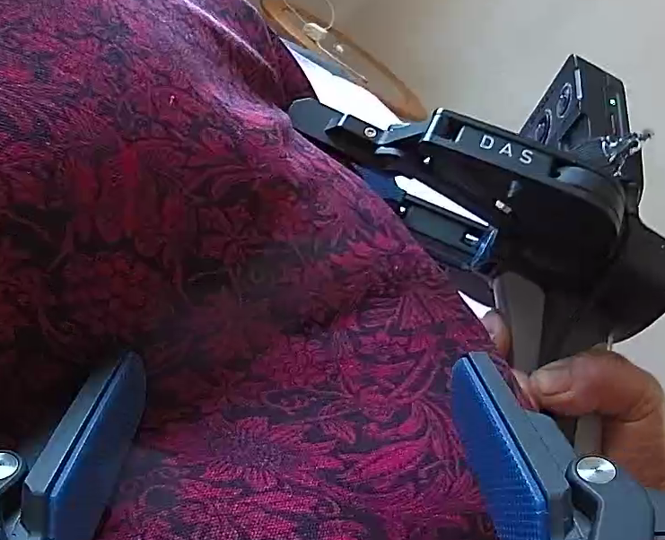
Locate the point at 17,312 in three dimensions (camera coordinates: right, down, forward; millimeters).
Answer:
(-57, 9, 88)

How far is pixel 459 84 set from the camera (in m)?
1.564

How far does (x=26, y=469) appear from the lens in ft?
0.234

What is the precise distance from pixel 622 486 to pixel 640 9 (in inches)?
63.15

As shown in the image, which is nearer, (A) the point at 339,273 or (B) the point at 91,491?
(B) the point at 91,491

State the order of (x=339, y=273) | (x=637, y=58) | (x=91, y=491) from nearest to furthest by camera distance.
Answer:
(x=91, y=491)
(x=339, y=273)
(x=637, y=58)

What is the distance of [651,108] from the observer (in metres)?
1.250

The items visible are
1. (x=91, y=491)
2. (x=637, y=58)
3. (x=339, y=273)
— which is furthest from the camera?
(x=637, y=58)

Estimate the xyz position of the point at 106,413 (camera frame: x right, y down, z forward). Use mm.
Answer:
(-38, 26, 87)

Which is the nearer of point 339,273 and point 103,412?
point 103,412

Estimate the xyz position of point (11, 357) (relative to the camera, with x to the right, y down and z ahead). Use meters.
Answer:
(-0.059, 0.018, 0.089)

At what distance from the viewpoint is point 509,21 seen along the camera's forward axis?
1457 millimetres

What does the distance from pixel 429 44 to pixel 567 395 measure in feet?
5.318

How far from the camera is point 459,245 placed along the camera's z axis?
202mm

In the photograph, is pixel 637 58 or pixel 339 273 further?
pixel 637 58

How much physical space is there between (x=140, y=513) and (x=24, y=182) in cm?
6.1

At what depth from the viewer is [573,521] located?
73mm

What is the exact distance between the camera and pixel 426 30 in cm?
160.4

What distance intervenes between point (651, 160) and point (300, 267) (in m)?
1.455

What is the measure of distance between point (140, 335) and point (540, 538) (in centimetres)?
8.2

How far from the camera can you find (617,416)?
0.187 metres

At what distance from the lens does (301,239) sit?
12.4cm
